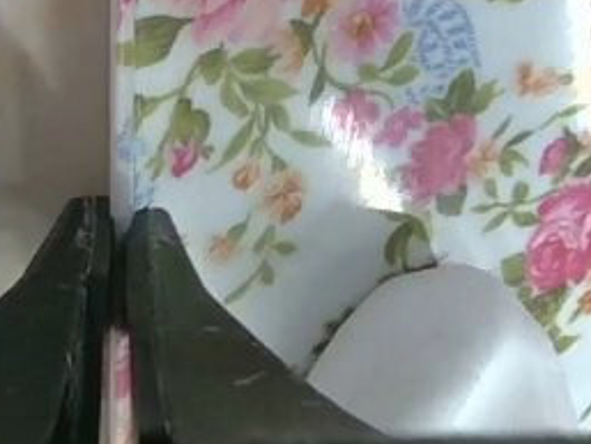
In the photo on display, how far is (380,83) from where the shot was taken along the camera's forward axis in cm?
17.5

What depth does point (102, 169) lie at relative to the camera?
5.85 inches

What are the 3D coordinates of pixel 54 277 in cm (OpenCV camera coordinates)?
(-2.7, 0.6, 10.7)

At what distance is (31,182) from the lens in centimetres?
14.2

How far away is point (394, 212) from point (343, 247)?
1.2 cm

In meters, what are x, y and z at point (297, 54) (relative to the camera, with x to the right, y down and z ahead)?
(0.000, -0.027, 0.160)

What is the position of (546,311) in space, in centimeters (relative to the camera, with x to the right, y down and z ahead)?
(5.4, 1.9, 23.9)

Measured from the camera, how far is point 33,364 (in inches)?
3.34

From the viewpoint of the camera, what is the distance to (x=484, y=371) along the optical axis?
0.667ft

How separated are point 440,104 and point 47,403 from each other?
124mm

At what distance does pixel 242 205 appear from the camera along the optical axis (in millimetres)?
169

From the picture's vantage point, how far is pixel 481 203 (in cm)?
20.8

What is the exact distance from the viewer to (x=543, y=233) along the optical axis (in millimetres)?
225

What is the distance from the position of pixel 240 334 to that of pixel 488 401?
11.7 centimetres

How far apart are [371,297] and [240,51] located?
0.219ft

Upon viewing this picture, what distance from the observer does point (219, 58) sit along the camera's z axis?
15.2 cm
